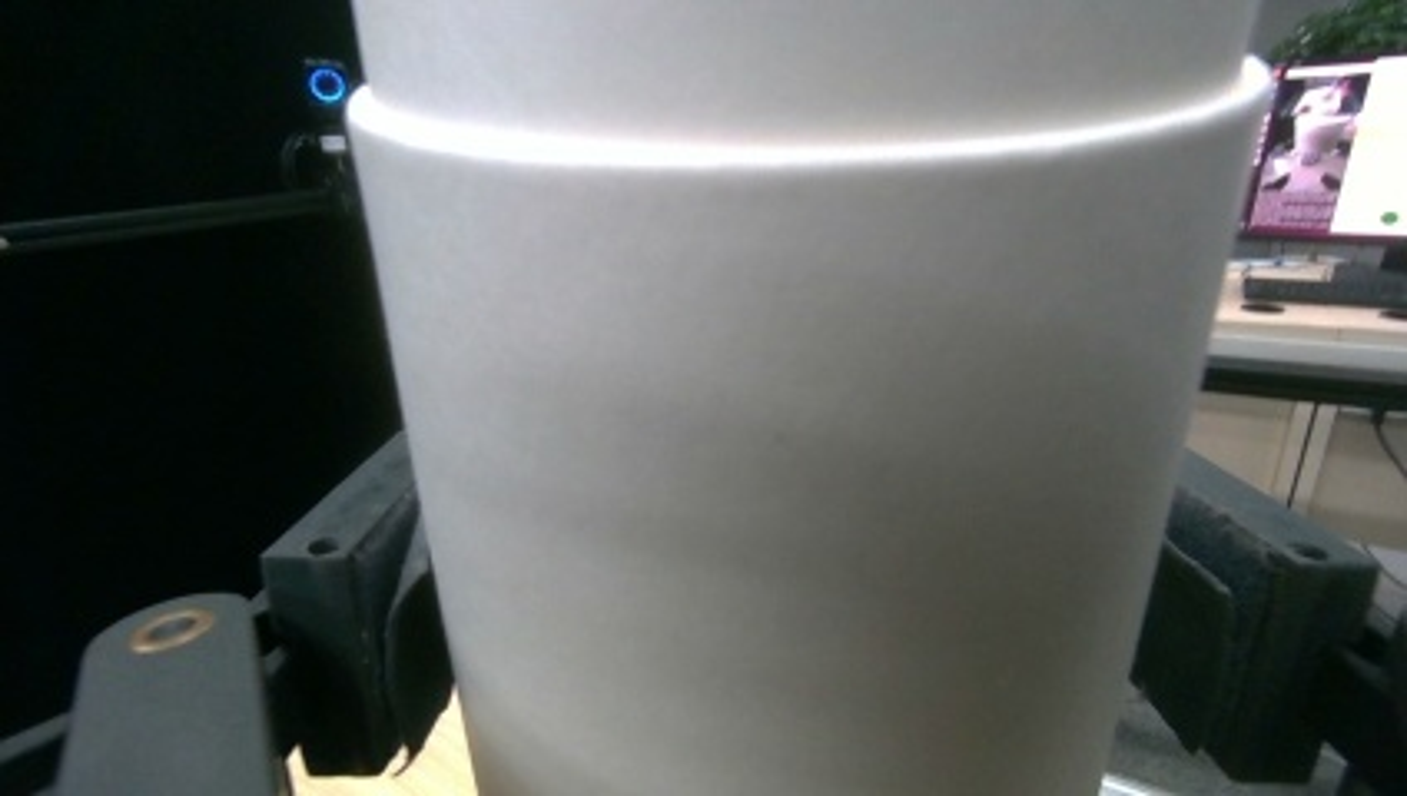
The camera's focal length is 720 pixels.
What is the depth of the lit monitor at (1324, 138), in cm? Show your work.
True size: about 34.4 cm
Edge pixels: (1324, 67), (1324, 237)
Apparent size = 237 - 67 = 170 px
Depth = focal length * true size / apparent size = 720 * 34.4 / 170 = 145.7 cm
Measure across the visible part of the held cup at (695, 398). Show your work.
True size: about 5.8 cm
Edge pixels: (403, 398), (1189, 398)
Apparent size = 1189 - 403 = 786 px
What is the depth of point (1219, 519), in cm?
6.9
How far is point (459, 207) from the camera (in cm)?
4.3
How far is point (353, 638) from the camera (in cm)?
6.5
